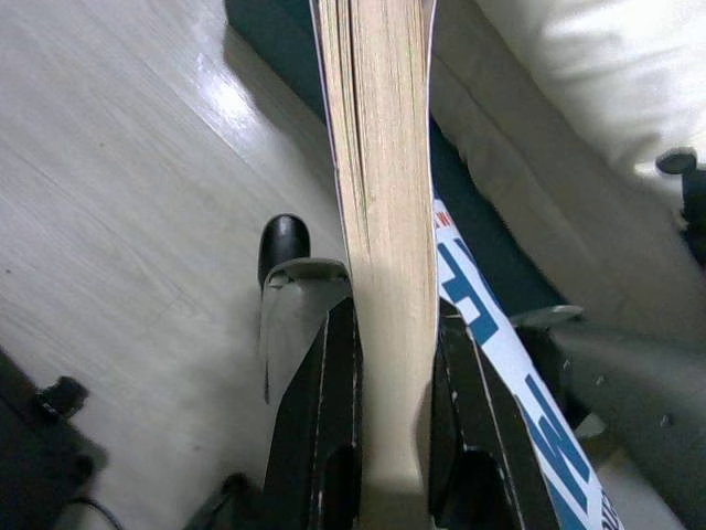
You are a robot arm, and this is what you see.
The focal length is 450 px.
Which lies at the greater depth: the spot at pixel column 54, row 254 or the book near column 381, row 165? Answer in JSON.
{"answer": "spot at pixel column 54, row 254"}
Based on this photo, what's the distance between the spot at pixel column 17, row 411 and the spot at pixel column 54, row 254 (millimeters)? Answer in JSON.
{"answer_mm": 198}
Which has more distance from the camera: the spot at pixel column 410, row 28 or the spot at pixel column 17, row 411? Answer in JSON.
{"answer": "spot at pixel column 17, row 411"}
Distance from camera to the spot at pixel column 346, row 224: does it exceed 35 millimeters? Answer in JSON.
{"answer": true}
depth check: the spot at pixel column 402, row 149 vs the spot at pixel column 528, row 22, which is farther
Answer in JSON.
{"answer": "spot at pixel column 528, row 22"}
